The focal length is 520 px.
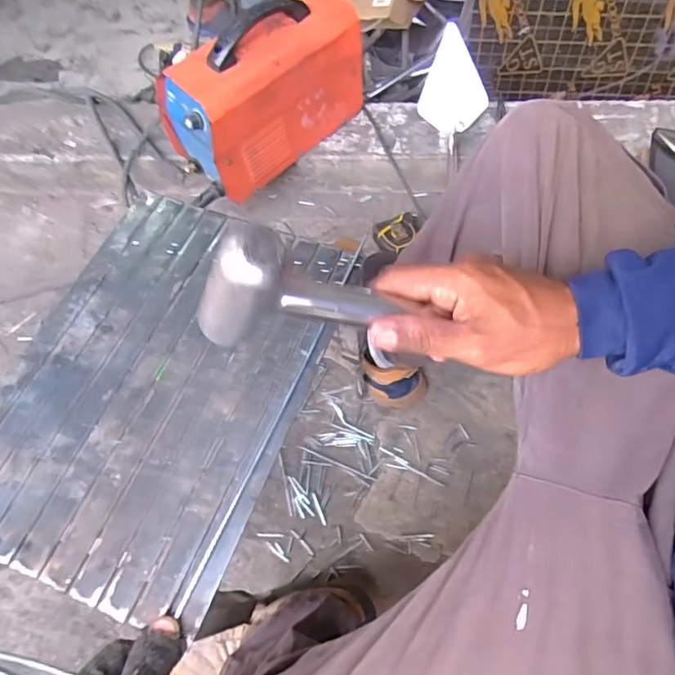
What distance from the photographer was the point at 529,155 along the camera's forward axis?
1.436ft

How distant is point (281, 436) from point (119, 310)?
0.198 metres

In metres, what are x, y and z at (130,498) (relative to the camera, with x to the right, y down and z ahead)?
(-0.161, 0.125, 0.421)

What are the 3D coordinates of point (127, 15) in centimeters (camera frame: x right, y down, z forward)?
(-70.8, -108.5, 172.9)

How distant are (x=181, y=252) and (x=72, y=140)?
0.659m

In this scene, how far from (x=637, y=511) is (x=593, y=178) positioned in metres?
0.272

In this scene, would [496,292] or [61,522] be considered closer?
[496,292]

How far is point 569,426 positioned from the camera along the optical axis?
374 millimetres

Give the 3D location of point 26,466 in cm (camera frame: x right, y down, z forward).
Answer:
(-24.9, 10.2, 43.6)

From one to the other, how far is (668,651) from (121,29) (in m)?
2.059

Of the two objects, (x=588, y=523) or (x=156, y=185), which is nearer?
(x=588, y=523)

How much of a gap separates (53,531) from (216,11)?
5.572 feet

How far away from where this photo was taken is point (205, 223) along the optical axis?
1.743ft

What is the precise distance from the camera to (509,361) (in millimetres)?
304

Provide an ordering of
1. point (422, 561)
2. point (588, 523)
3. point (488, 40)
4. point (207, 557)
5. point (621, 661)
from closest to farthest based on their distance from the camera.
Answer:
point (621, 661)
point (588, 523)
point (207, 557)
point (422, 561)
point (488, 40)

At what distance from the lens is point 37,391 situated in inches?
18.21

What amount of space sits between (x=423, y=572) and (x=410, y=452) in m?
0.166

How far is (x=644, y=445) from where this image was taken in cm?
35.2

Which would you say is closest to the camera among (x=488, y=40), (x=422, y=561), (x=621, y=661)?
(x=621, y=661)

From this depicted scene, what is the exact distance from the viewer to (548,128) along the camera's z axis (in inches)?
17.25

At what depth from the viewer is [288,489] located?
31.44 inches

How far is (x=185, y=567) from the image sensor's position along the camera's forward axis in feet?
1.307

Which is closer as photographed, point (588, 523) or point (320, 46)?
point (588, 523)
